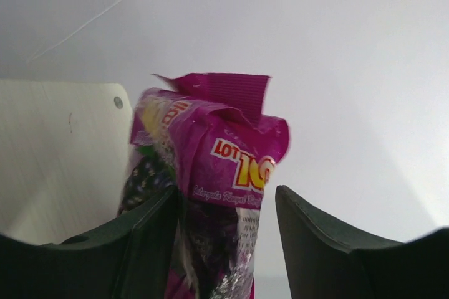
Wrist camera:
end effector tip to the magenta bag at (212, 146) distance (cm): 3.7
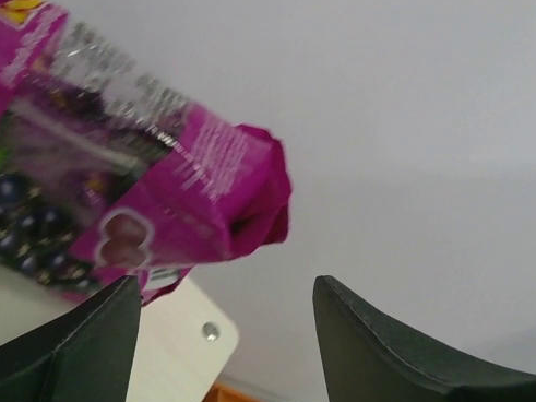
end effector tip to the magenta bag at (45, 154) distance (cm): 7.9
